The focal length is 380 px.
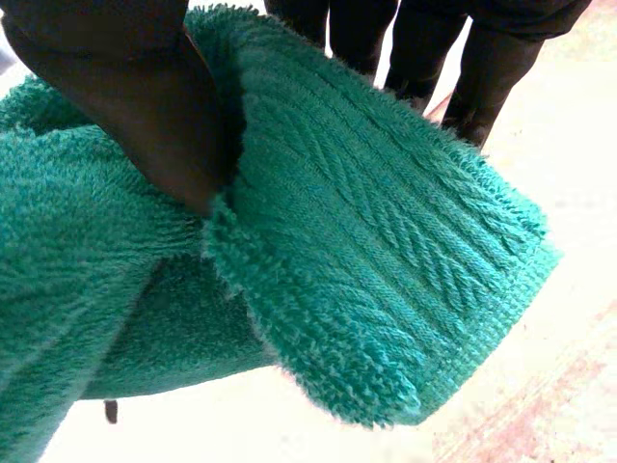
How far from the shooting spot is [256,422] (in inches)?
29.84

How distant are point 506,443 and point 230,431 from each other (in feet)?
1.672

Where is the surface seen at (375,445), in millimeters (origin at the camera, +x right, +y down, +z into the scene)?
(118, 362, 630)

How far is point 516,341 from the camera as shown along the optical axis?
620 mm

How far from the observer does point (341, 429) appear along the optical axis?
671 mm

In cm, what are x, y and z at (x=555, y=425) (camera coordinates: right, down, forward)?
(36.5, 28.7, 54.7)

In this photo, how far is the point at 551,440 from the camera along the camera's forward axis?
542 millimetres

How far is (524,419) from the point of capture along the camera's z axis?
56.6 cm

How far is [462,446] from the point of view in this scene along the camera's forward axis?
0.581 metres

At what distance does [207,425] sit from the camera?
2.449 feet

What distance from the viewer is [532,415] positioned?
22.19 inches
